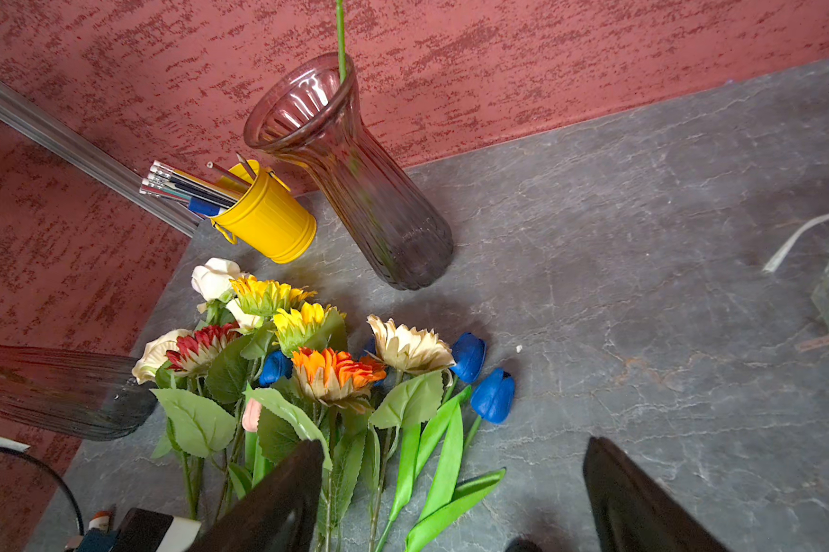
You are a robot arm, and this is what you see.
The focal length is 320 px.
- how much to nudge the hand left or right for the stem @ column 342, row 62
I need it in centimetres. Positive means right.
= -7.6
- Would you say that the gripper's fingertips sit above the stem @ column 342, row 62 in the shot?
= no
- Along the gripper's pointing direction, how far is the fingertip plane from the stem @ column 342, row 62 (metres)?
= 0.199
